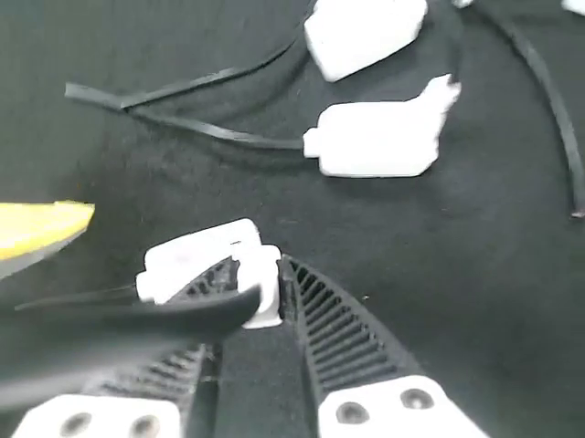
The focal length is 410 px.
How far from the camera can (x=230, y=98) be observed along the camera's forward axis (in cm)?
21.3

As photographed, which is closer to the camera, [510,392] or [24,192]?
[510,392]

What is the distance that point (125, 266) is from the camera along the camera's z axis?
194 millimetres

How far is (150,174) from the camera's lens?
20.5 centimetres

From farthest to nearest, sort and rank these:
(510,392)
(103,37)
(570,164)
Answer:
1. (103,37)
2. (570,164)
3. (510,392)

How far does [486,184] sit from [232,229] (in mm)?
126

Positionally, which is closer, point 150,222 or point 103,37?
point 150,222

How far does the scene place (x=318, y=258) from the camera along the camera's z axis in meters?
0.190

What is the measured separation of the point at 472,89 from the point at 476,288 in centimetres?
9.8

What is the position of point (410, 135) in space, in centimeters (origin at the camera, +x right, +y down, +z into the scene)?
(5.4, -3.4, 18.2)

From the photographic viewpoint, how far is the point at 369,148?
183 millimetres

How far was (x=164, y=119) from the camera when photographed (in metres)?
0.212

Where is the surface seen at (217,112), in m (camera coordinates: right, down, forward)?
(-0.036, -0.051, 0.211)

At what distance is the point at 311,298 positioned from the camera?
11.3 centimetres

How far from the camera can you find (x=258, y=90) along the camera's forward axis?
0.699ft

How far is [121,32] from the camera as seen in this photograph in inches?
8.91

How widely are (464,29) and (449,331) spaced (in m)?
0.152

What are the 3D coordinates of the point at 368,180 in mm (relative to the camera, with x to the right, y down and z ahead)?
(39, -16, 198)

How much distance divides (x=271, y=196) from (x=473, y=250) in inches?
3.75

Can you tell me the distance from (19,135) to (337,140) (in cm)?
16.3

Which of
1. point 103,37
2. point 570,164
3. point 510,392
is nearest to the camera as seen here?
point 510,392

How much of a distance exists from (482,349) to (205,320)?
0.138 metres
